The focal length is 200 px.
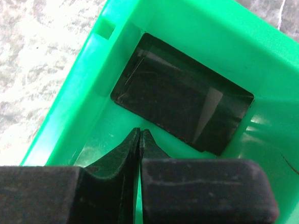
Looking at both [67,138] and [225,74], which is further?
[225,74]

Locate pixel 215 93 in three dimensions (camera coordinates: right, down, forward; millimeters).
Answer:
(52, -14, 157)

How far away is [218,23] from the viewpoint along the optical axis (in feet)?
0.320

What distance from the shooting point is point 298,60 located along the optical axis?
0.329 feet

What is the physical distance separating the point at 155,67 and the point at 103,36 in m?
0.069

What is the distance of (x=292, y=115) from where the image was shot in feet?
0.392

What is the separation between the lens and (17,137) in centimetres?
15.4

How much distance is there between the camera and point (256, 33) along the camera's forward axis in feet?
0.318

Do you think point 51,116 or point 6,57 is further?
point 6,57

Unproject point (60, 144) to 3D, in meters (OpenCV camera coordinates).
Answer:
(-0.040, 0.015, 0.091)

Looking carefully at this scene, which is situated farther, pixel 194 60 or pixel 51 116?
pixel 194 60

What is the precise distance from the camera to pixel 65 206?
0.030m

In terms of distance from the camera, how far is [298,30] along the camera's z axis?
0.522 feet

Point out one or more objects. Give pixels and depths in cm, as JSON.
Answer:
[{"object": "dark card", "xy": [180, 107], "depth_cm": 15.7}, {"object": "green bin", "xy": [69, 135], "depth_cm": 9.7}]

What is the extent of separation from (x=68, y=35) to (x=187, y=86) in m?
0.098

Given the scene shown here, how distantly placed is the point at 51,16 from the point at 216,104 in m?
0.142

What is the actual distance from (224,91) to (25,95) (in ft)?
0.507

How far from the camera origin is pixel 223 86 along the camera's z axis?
0.157 m
